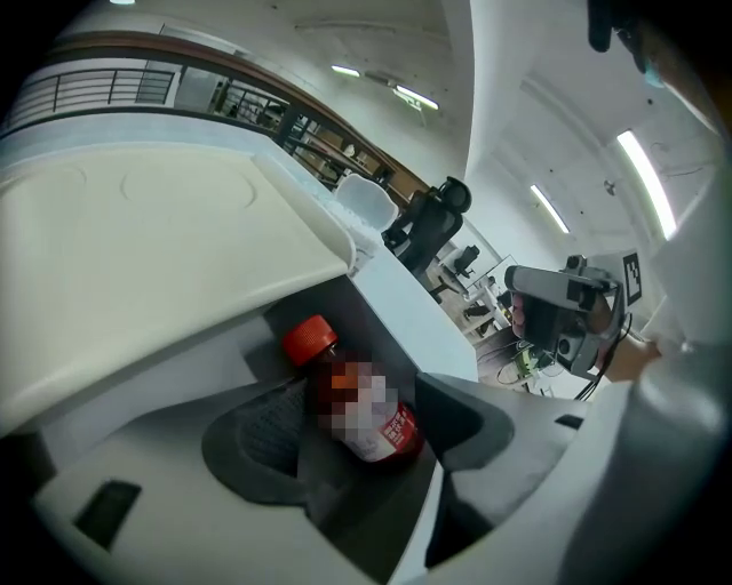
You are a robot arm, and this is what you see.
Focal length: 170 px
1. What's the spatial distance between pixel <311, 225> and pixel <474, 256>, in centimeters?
About 522.4 centimeters
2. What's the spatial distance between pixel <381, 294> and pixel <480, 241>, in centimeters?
About 516.3 centimeters
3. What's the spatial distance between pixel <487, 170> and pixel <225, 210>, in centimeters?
About 557.7 centimeters
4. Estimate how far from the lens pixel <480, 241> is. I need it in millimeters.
About 4116 millimeters
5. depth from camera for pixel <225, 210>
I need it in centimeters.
About 7.3 centimeters
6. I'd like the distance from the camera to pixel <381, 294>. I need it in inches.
About 10.5 inches
